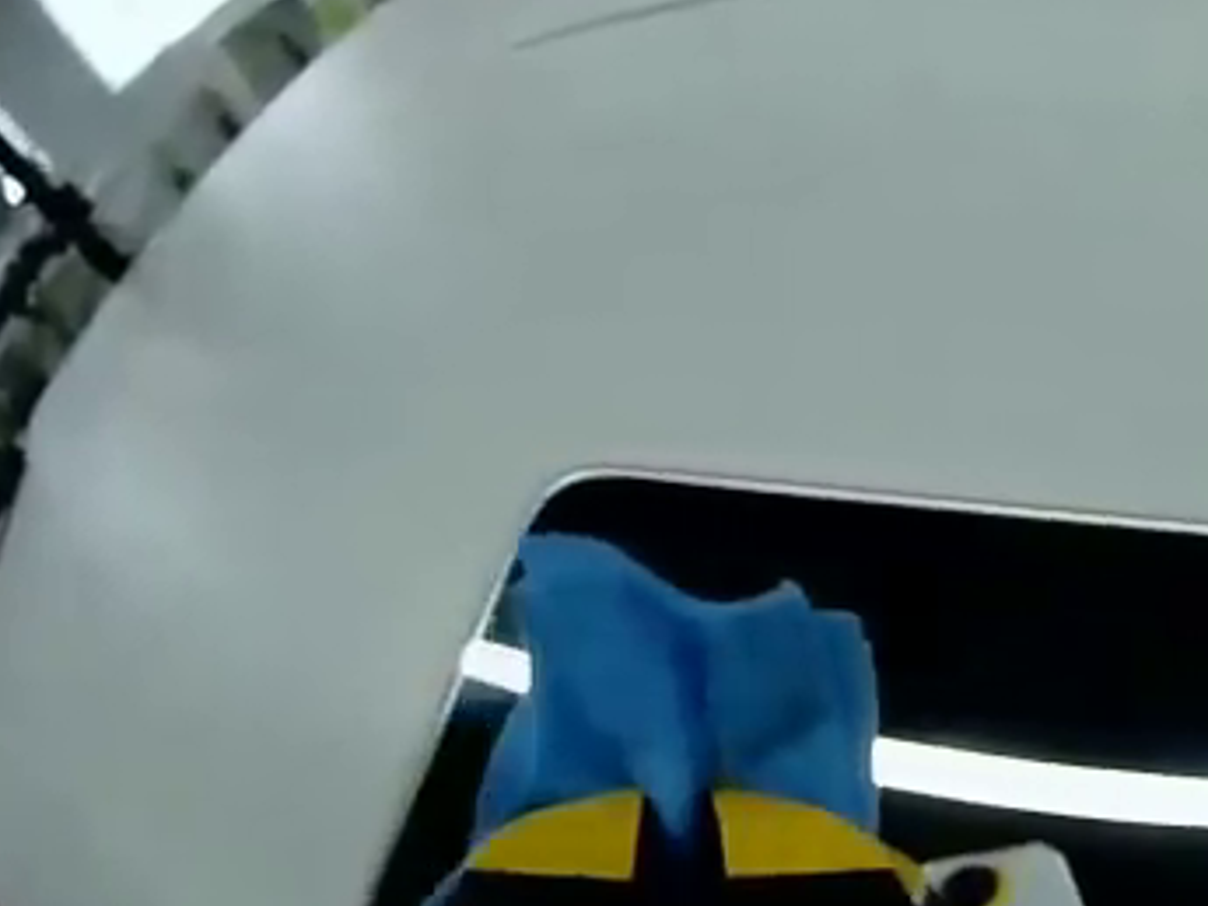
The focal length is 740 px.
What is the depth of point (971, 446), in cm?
15.4
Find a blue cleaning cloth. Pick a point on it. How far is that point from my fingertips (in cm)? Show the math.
Where the fingertips would meet: pixel (703, 766), depth ≈ 12.8 cm
Blue cleaning cloth: pixel (677, 694), depth ≈ 11.5 cm
Ahead = object depth - fingertip depth = 11.5 - 12.8 = -1.3 cm
Right of the fingertips ≈ -0.6 cm
Down from the fingertips ≈ -1.8 cm
Distance = sqrt(ahead^2 + right^2 + down^2) = sqrt((-1.3)^2 + (-0.6)^2 + (-1.8)^2) = 2.3 cm
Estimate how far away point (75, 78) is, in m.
3.051
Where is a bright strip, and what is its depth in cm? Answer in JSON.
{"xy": [933, 771], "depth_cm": 11.7}
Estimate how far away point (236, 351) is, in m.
0.338
